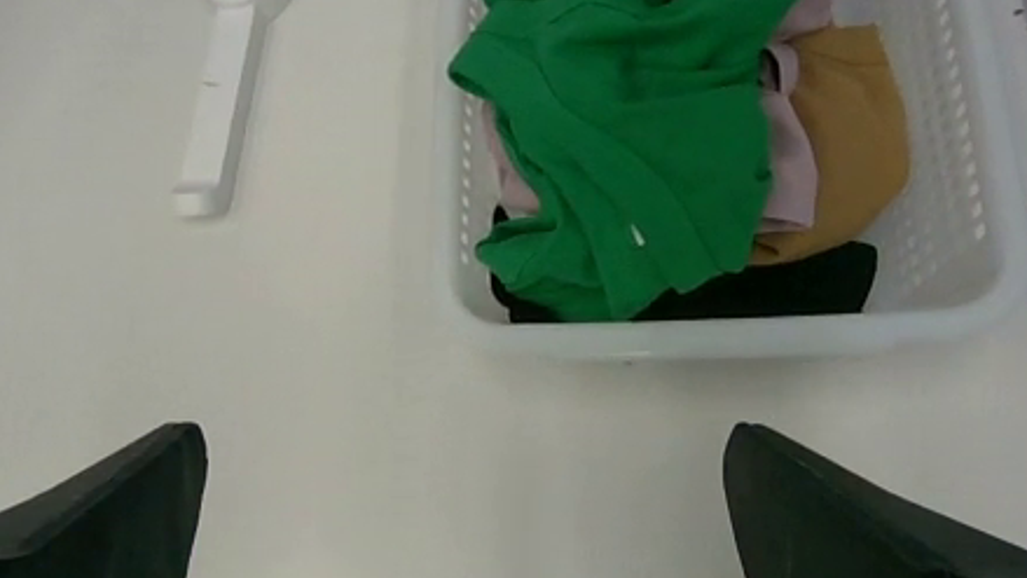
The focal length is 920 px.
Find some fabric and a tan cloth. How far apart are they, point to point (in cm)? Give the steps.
Fabric: at (637, 1), depth ≈ 40.6 cm
Tan cloth: at (845, 97), depth ≈ 44.7 cm
Offset across the image ≈ 11.5 cm
Depth offset = 44.7 - 40.6 = 4.1 cm
Distance = sqrt(offset across the image^2 + depth offset^2) = sqrt(11.5^2 + 4.1^2) = 12.2 cm
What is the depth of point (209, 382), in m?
0.554
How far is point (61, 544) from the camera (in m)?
0.097
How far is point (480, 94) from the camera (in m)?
0.453
